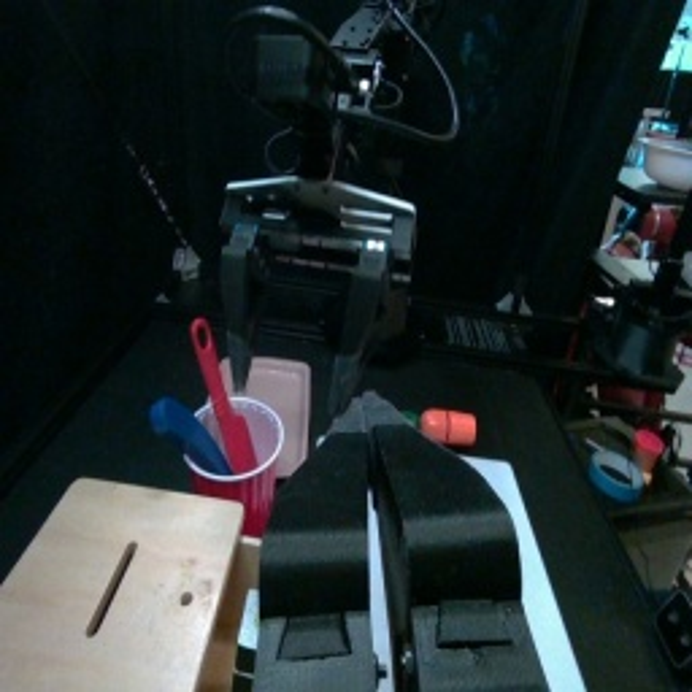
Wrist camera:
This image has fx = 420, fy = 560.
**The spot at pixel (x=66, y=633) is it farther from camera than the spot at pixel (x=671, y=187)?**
no

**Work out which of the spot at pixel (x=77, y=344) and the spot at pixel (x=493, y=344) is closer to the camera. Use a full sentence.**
Between the spot at pixel (x=77, y=344) and the spot at pixel (x=493, y=344), the one that comes first in depth is the spot at pixel (x=77, y=344).

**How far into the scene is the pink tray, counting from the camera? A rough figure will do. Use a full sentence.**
The depth of the pink tray is 608mm.

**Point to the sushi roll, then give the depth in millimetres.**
I can't tell, because I don't see any sushi roll.

